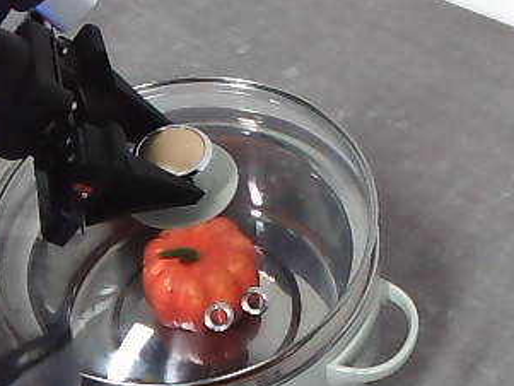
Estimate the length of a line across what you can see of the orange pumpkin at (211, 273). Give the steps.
Physical size ≈ 7.7 cm
Edge pixels: (144, 290), (256, 262)
Size in the image = √((256 - 144)² + (290 - 262)²) = 115 px
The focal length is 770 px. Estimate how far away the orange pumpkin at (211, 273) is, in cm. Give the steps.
Distance from the camera = focal length · physical size / size in the image = 770 · 7.7 / 115 = 51.6 cm
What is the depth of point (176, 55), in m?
0.804
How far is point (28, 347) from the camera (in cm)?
11.6
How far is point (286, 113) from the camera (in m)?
0.547
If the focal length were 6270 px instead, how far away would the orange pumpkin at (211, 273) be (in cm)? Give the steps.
Distance from the camera = focal length · physical size / size in the image = 6270 · 7.7 / 115 = 419.8 cm
